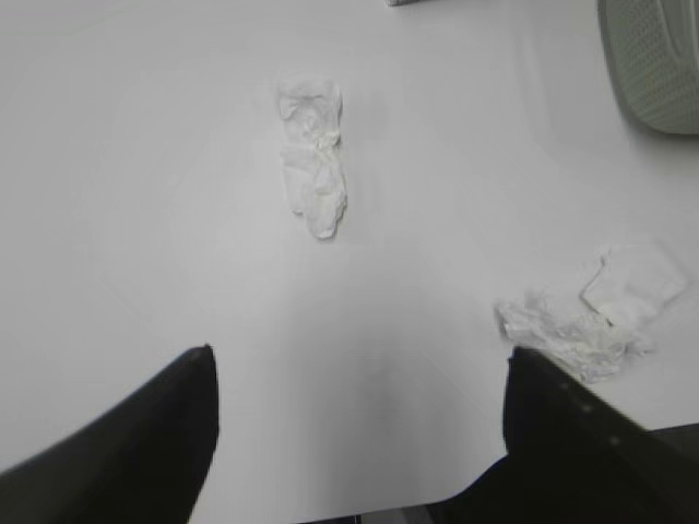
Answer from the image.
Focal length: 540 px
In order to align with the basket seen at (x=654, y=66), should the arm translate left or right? Right
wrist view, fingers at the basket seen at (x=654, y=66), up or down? Up
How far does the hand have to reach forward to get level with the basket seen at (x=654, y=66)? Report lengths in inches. 8.9 inches
